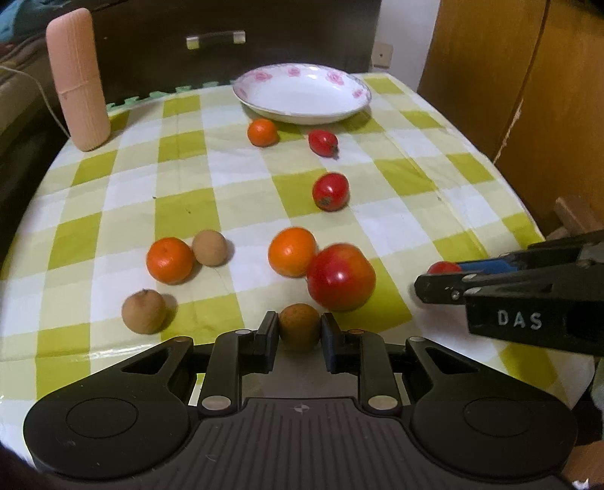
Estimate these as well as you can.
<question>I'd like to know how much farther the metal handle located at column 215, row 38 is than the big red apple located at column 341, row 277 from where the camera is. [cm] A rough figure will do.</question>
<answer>15 cm.</answer>
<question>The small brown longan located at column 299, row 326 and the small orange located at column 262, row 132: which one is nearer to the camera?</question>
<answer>The small brown longan.</answer>
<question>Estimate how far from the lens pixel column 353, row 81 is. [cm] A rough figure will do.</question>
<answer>35 cm.</answer>
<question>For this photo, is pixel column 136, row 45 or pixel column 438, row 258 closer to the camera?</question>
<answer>Pixel column 438, row 258.</answer>
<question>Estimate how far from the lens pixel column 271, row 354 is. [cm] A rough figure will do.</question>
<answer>11 cm.</answer>
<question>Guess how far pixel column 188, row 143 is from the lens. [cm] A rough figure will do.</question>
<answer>29 cm.</answer>
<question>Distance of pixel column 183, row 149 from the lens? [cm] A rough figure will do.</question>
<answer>28 cm.</answer>
